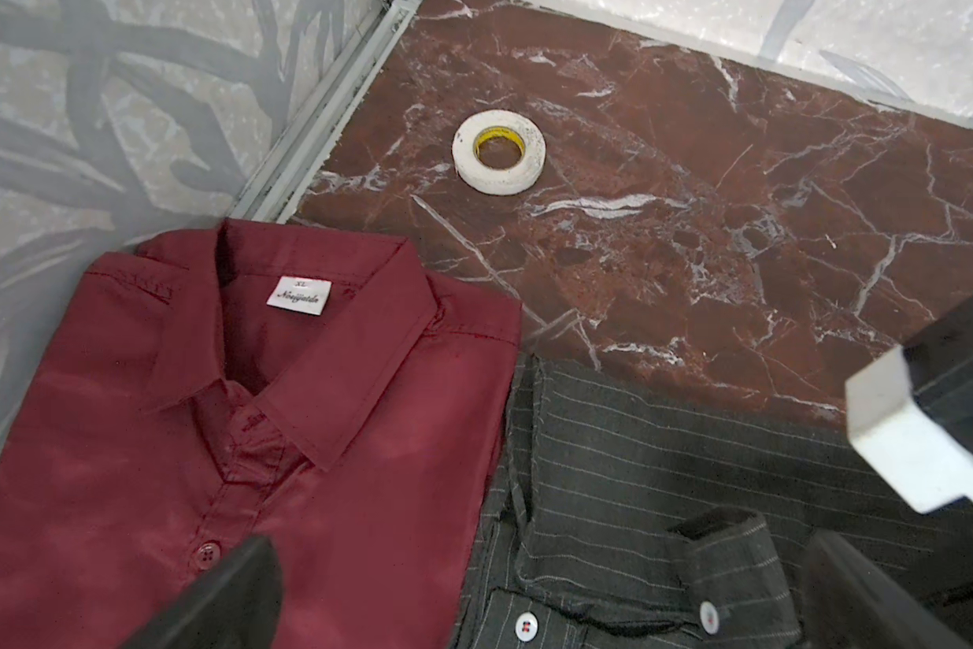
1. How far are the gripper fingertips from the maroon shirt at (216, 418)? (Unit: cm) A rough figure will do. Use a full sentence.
Right now, the maroon shirt at (216, 418) is 28 centimetres from the gripper tips.
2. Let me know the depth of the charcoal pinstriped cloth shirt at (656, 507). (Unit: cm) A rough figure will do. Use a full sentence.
The charcoal pinstriped cloth shirt at (656, 507) lies at roughly 31 centimetres from the camera.
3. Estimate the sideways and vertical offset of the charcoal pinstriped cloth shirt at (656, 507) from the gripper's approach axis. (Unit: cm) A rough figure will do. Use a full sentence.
To line the gripper up with the charcoal pinstriped cloth shirt at (656, 507) in its own frame, it should move 7 centimetres right and 17 centimetres down.
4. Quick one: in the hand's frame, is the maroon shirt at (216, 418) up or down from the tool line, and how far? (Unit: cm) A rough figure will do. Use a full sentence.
For the arm to point straight at the maroon shirt at (216, 418), its up/down shift in gripper coordinates is 12 centimetres down.
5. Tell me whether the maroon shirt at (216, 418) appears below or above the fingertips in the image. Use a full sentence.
The maroon shirt at (216, 418) appears above the fingertips in the image.
